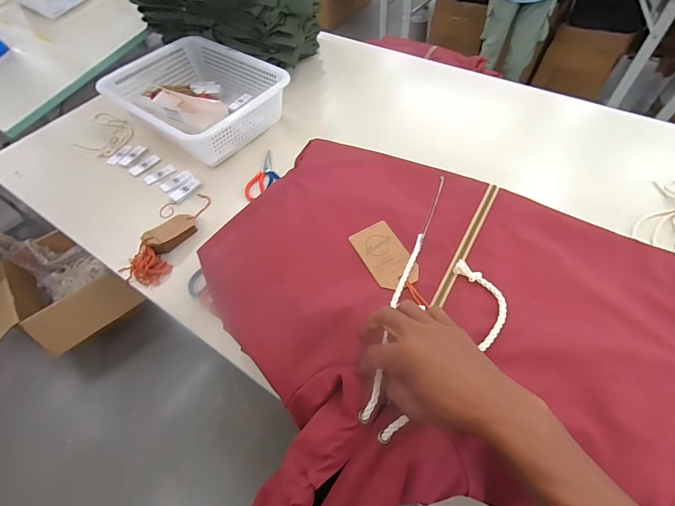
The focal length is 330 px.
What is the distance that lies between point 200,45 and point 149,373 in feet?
4.353

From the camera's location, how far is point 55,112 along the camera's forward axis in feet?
3.792

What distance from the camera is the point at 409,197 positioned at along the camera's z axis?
48.5 centimetres

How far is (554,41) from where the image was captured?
1.961 meters

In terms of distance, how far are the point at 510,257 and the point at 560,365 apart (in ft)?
0.443

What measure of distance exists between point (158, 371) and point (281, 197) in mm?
1370

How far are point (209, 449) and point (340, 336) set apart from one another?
1.116 m

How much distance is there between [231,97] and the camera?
108.1cm

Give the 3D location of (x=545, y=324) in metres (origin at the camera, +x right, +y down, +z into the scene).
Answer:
(0.235, 0.080, 0.373)

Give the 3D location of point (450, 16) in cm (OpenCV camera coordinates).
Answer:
(73.1, -152.9, 213.4)

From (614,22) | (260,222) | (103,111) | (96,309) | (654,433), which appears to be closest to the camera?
(654,433)

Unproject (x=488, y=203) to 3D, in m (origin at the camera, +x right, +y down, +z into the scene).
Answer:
(0.212, -0.070, 0.463)

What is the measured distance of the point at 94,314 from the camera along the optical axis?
4.534ft

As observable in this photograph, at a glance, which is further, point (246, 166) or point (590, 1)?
point (590, 1)

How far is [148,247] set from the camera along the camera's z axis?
2.340 feet

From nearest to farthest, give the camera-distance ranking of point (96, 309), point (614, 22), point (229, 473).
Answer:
point (229, 473), point (96, 309), point (614, 22)

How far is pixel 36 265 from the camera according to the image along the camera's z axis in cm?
127.8

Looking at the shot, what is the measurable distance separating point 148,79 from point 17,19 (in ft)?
3.019

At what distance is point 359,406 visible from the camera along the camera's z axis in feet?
1.100

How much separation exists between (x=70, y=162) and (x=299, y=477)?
3.670ft

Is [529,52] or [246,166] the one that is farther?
[529,52]

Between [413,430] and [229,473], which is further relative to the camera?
[229,473]

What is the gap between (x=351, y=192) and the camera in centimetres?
49.0
